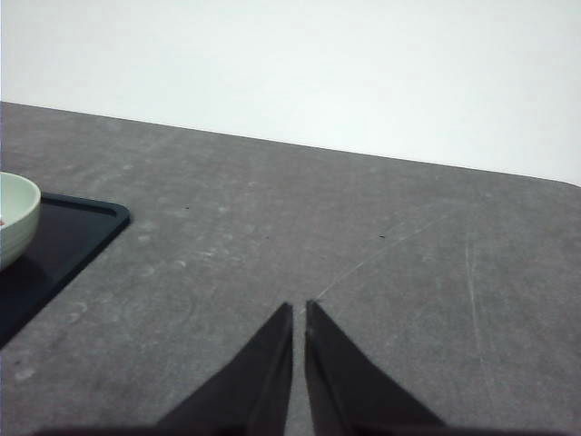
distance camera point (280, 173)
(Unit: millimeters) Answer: Around 596mm.
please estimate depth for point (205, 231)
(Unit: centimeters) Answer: Around 43.2cm.
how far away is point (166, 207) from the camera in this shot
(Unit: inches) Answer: Around 18.4in.
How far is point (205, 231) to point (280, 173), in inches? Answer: Around 7.7in.
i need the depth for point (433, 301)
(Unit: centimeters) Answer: Around 37.2cm.
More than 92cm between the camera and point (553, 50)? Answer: No.
